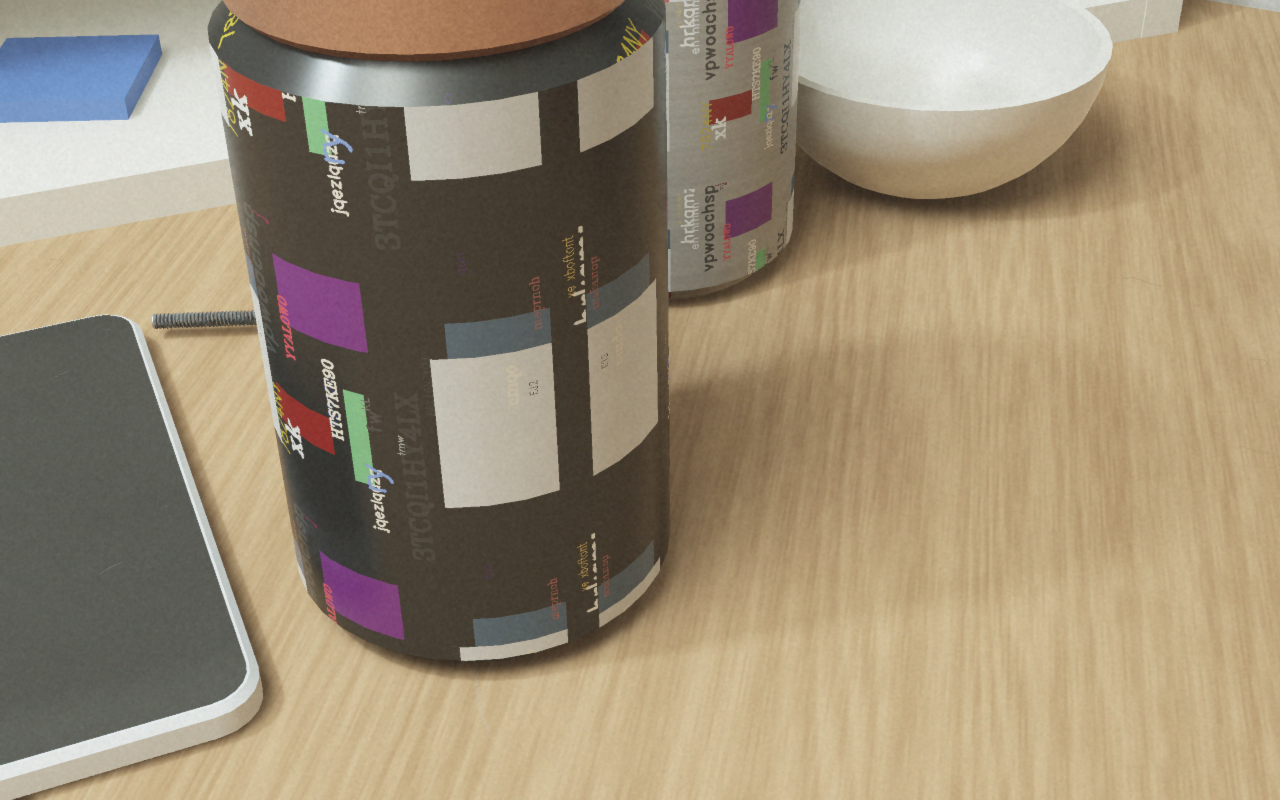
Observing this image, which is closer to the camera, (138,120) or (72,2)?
(138,120)

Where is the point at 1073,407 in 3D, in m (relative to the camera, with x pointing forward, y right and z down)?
(0.391, 0.098, 0.002)

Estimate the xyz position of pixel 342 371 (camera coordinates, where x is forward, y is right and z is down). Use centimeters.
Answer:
(28.6, -4.9, -0.5)

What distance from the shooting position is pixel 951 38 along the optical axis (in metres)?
0.510

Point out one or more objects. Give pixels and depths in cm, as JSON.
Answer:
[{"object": "bowl", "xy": [943, 73], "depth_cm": 51.1}]

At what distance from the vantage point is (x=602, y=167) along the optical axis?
273 mm

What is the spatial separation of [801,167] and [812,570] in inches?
6.95

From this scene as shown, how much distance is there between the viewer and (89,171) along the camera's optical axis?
465 mm

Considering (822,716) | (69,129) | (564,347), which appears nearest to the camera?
(564,347)

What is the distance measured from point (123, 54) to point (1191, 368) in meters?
0.319

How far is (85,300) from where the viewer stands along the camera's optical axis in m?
0.437

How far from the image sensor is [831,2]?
503 millimetres

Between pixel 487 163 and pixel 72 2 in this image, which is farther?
pixel 72 2

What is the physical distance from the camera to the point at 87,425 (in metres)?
0.377

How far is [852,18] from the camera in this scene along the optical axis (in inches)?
19.99

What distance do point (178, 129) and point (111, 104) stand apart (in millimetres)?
21

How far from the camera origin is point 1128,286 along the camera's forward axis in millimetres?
434

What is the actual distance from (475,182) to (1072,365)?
0.193 meters
